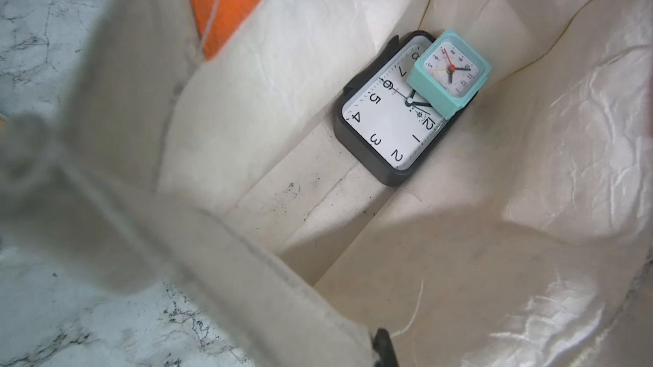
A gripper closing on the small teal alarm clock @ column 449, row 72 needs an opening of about 2.4 inches.
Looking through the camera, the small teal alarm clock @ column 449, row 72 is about 10.9 inches away.
